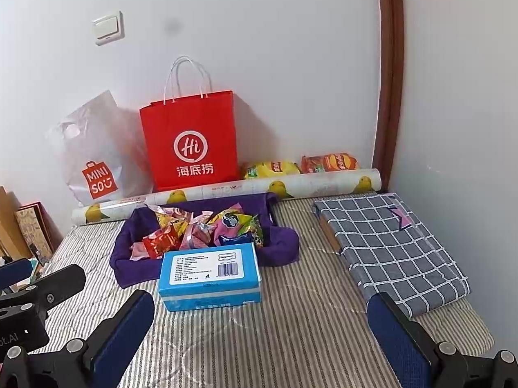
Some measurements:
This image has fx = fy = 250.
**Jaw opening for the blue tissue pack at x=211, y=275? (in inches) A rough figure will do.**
roughly 4 in

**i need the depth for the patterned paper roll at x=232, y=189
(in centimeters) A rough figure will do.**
roughly 61 cm

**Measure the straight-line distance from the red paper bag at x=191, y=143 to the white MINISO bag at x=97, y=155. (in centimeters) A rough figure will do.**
roughly 25 cm

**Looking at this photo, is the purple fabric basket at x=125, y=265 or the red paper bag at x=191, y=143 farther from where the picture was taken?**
the red paper bag

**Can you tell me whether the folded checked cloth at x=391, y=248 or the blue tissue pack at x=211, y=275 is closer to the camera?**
the blue tissue pack

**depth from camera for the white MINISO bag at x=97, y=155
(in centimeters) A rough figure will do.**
roughly 52 cm

